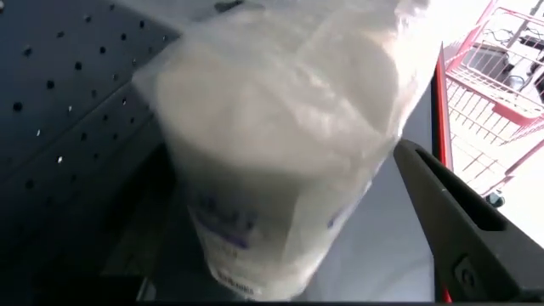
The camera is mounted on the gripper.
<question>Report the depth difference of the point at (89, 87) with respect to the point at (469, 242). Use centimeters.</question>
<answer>13.8 cm</answer>
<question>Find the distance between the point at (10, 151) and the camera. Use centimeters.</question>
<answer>17.5 cm</answer>
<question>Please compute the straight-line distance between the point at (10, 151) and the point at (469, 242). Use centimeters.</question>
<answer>24.5 cm</answer>
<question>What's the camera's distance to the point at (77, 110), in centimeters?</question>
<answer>21.1 cm</answer>
